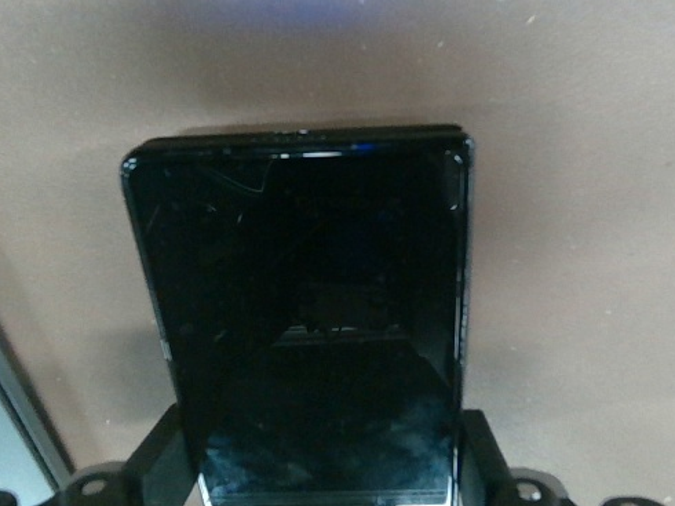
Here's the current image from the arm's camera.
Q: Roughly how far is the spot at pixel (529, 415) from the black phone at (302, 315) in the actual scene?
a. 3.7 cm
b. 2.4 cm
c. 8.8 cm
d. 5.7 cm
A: c.
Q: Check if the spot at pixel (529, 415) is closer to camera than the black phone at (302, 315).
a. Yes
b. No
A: b.
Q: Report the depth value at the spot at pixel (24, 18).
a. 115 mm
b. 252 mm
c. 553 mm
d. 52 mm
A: a.
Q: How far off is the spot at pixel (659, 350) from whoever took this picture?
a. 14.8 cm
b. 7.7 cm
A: a.
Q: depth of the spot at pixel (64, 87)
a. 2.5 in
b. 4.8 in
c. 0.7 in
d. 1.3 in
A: b.
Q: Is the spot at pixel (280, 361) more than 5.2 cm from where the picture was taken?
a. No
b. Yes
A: b.
